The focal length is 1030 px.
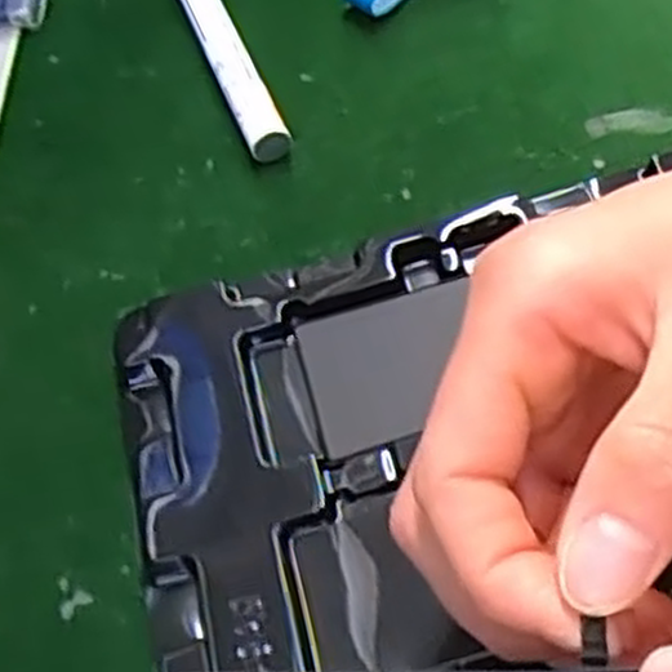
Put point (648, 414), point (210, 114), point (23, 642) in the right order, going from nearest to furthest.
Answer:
point (648, 414)
point (23, 642)
point (210, 114)

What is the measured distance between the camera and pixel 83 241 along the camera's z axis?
36.1cm

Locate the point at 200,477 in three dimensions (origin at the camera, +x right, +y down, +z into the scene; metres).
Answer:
(-0.038, 0.040, 0.300)

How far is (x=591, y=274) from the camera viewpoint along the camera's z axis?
0.190 meters

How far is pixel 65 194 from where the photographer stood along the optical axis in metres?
0.372

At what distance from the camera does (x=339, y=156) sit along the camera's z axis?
36.6cm

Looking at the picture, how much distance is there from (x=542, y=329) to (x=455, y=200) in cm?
16.4

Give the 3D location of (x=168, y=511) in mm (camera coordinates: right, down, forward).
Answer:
(-46, 48, 298)

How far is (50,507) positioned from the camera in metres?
0.319

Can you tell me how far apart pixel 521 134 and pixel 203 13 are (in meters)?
0.134

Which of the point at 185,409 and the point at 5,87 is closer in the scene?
the point at 185,409

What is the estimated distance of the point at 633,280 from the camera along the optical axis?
189mm

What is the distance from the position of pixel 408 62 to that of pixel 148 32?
0.341 feet

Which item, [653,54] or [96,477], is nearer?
[96,477]

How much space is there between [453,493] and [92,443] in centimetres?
16.8

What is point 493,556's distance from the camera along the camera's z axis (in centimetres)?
18.4

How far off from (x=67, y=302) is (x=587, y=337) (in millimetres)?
210

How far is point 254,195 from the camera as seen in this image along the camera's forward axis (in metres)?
0.364

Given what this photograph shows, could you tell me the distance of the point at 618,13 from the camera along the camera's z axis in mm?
379

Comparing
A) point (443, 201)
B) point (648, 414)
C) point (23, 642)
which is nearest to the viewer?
point (648, 414)

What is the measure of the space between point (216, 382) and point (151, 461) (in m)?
0.029

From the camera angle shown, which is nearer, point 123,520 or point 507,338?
point 507,338

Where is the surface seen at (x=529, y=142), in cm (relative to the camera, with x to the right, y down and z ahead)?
(6.8, -6.8, 35.6)
